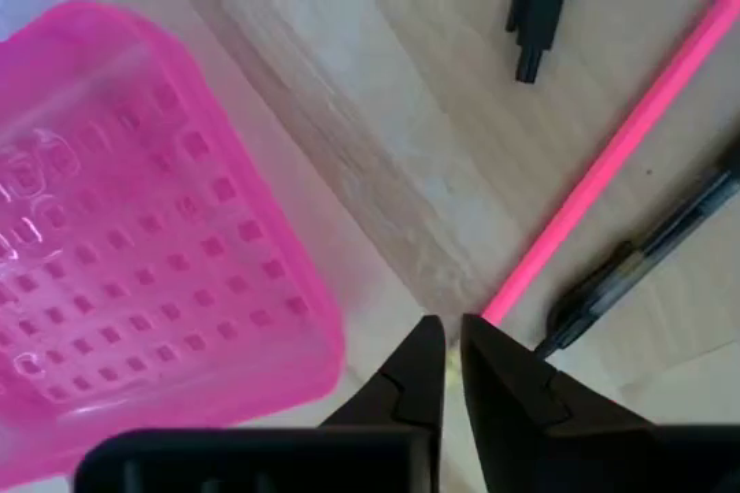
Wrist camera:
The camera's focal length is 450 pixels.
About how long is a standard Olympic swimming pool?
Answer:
An Olympic swimming pool is 50 metres long.
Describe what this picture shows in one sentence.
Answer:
A black gripper reaches over a pale wood-look surface with a pink plastic basket, a pink pencil-like stick and a dark pen on it.
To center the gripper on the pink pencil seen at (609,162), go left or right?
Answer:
right
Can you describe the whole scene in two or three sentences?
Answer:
A translucent pink plastic basket with small square holes sits on the left of a light wood-patterned surface. On the right are a bright pink pencil-like stick and a dark pen with a clip, with part of another black object at the top. The black jaws of a gripper come in from the bottom edge.
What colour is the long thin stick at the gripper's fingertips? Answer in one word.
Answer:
Pink
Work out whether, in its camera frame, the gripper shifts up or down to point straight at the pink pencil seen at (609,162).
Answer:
up
